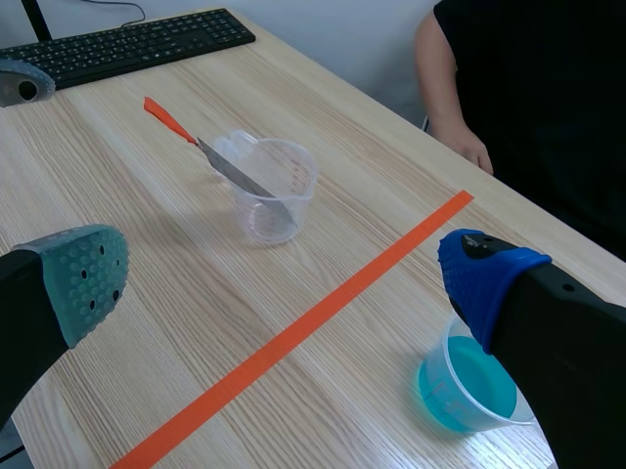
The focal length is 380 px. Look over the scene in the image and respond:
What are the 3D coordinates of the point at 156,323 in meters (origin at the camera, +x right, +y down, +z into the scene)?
(-0.153, 0.086, 0.357)

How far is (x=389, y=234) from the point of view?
0.46 meters

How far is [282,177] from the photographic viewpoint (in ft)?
1.45

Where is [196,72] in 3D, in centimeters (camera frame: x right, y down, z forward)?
(-20.3, -26.4, 62.8)

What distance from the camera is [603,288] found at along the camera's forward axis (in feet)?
1.48

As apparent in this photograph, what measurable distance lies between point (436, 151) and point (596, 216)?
319mm

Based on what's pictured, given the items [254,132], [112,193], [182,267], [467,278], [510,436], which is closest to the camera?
[467,278]

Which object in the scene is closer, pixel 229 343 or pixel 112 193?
pixel 229 343

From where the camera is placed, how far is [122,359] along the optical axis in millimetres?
334

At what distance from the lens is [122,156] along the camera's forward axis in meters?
0.49

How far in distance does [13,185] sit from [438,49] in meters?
0.72

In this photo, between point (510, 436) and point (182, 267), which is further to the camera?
point (182, 267)

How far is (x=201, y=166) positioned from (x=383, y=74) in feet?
2.00

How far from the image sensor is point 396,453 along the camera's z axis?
0.31m

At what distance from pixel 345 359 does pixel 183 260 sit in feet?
0.64

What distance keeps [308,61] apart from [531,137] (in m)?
0.42

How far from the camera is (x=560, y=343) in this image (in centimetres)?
7.2

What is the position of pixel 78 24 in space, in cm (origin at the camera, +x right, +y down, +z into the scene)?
(-51.6, -44.6, 81.0)

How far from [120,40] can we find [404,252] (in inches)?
22.78

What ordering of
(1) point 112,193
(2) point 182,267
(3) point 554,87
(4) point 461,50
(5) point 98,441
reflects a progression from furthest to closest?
(4) point 461,50 → (3) point 554,87 → (1) point 112,193 → (2) point 182,267 → (5) point 98,441

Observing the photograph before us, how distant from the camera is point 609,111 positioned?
59.1 centimetres

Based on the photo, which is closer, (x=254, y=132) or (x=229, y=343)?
(x=229, y=343)

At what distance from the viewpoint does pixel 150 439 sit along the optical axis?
299mm
